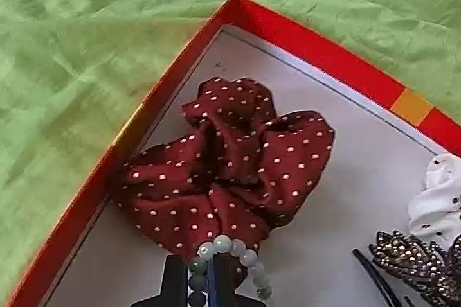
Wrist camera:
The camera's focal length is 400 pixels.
Q1. Where in the image do you see the maroon polka-dot scrunchie, and how far from the camera (in millimeters)?
A1. 235,160, 154 millimeters

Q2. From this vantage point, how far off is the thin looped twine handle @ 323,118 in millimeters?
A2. I can't spot any thin looped twine handle.

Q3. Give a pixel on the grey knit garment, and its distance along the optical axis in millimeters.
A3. I can't find the grey knit garment in this picture.

